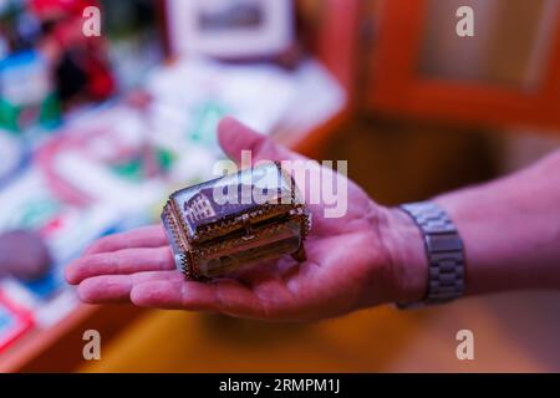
The distance between the lens and the wristwatch near x=438, y=254 is 49.9cm.
